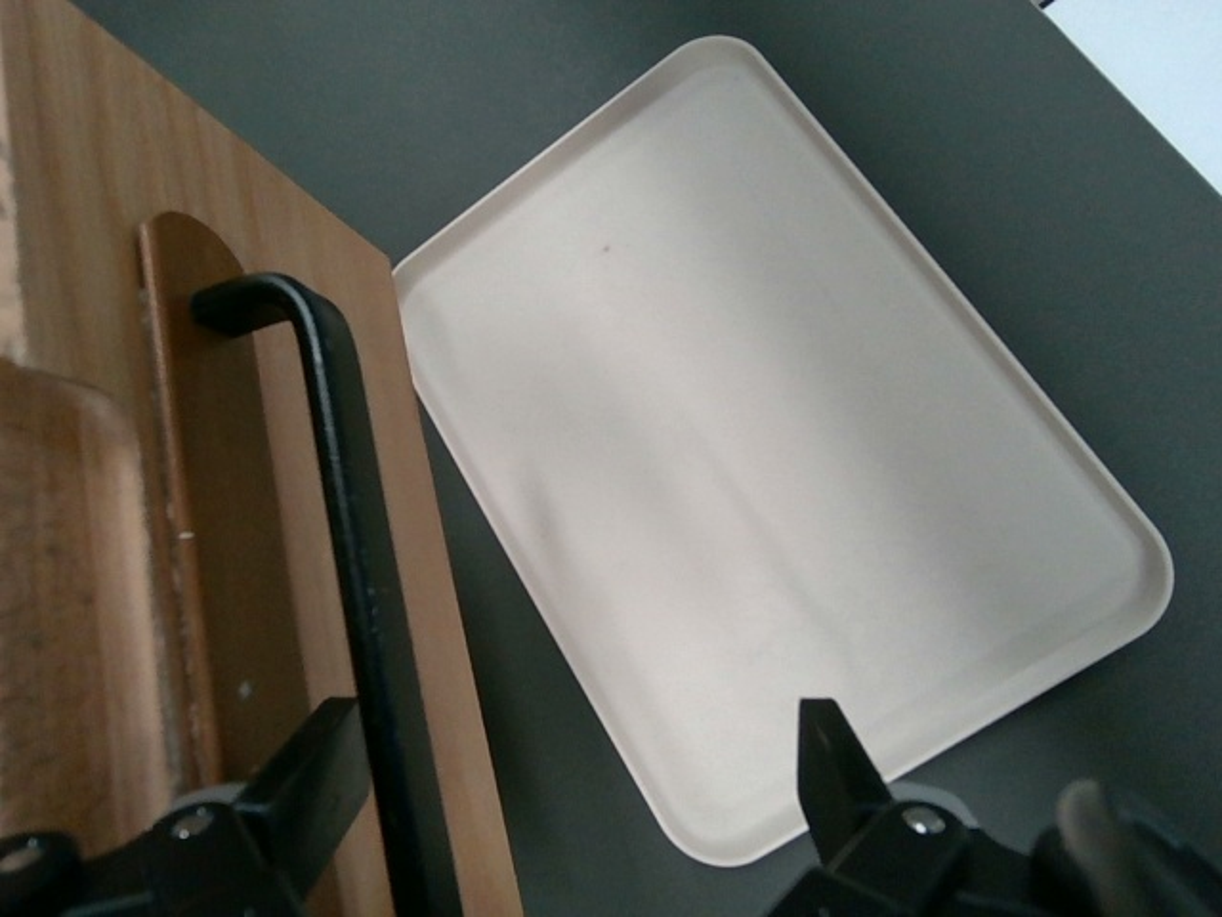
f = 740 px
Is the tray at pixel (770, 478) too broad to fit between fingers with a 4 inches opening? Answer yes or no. Yes.
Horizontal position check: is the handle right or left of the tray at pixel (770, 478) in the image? Left.
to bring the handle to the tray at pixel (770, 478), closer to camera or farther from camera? Farther.
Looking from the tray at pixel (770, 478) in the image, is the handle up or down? Up.
